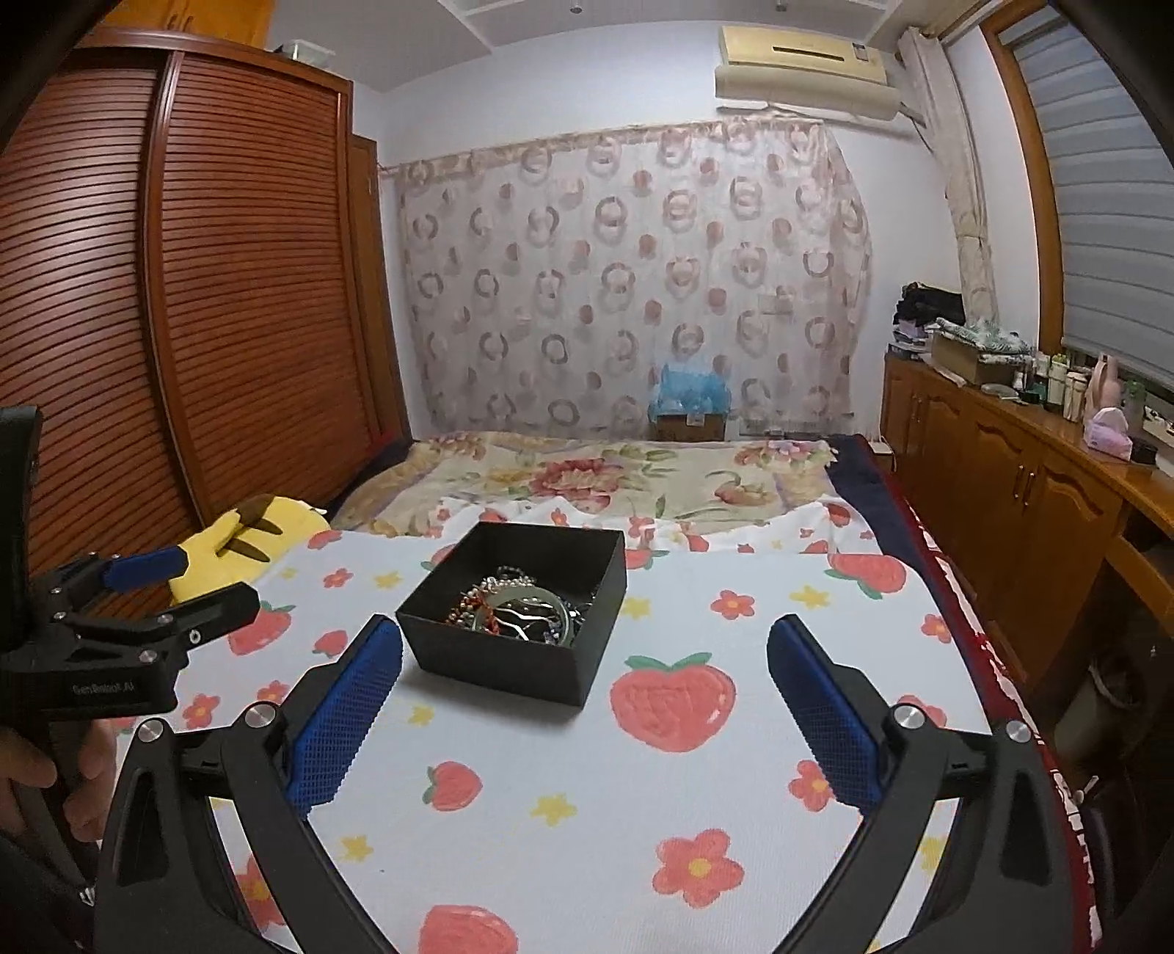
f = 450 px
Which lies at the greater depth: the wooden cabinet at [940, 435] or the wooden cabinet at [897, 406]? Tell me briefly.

The wooden cabinet at [897, 406], I'd say.

